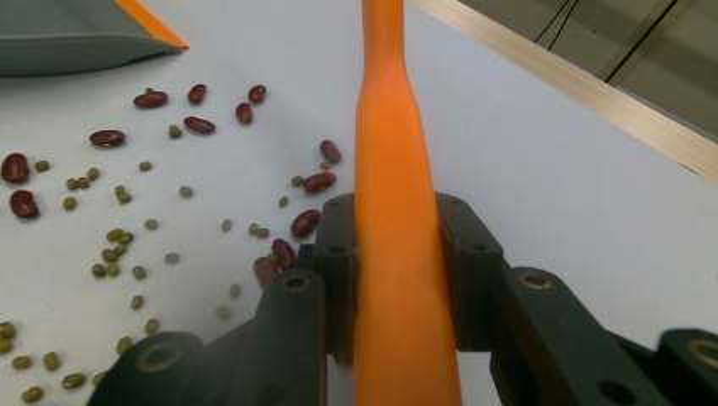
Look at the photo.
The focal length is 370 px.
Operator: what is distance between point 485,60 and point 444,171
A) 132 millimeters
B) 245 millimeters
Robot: A)
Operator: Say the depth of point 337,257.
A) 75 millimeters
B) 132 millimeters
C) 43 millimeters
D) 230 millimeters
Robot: A)
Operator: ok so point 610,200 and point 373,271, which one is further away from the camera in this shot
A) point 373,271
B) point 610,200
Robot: B)
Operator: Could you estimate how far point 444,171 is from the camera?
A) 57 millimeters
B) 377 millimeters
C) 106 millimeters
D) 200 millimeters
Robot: D)
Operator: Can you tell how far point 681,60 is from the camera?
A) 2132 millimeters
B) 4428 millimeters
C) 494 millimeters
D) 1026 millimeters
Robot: D)
